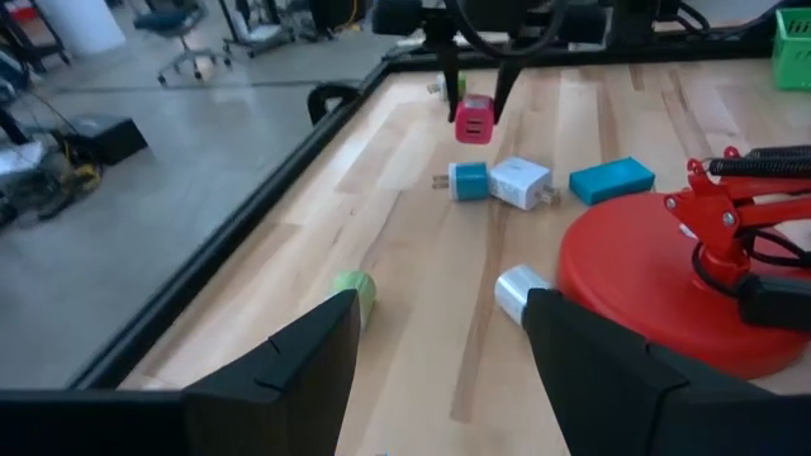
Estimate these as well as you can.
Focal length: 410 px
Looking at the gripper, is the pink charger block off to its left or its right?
right
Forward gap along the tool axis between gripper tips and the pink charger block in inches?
~11 inches
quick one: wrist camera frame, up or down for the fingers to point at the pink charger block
up
